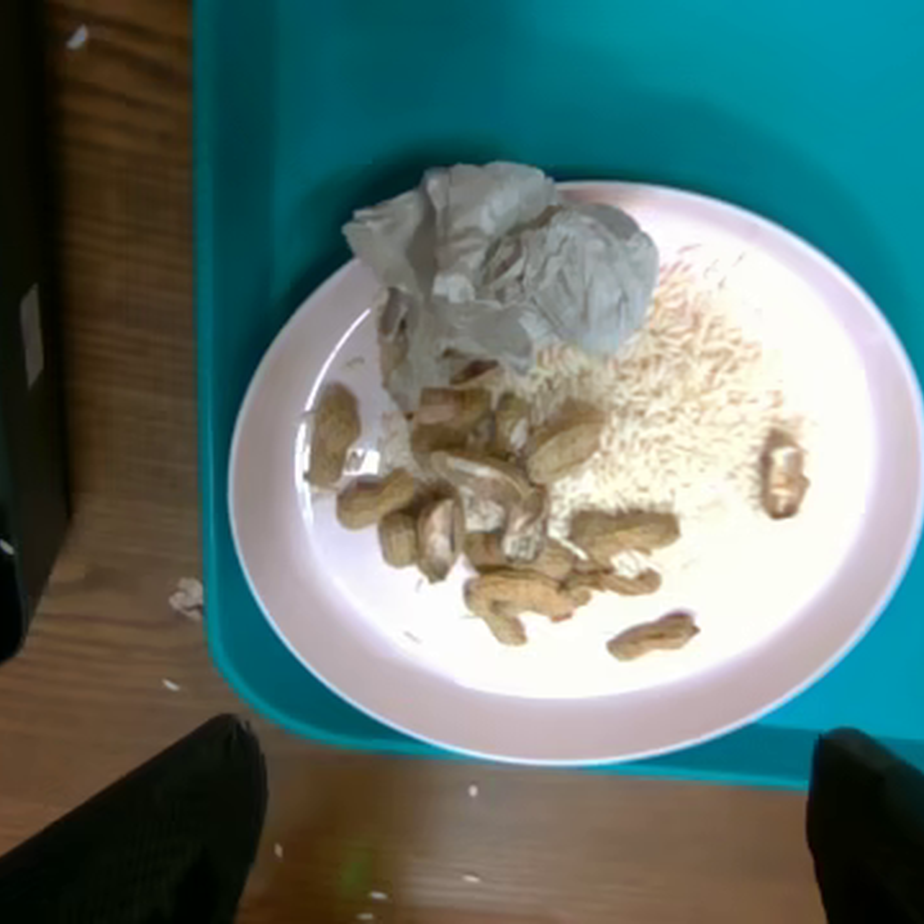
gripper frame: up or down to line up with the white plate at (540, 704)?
down
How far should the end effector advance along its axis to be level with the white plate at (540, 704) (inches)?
5.7 inches
